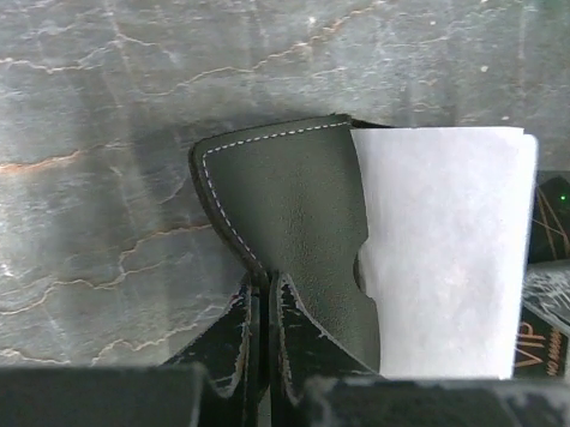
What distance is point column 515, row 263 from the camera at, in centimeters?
I'd estimate 14.6 centimeters.

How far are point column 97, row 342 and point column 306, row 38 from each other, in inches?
5.0 inches or so.

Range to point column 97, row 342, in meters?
Roughly 0.152 meters from the viewpoint.

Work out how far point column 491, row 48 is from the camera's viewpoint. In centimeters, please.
About 20.7 centimeters.

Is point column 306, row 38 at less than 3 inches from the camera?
No

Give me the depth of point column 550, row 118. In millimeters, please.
Maybe 230 millimeters.

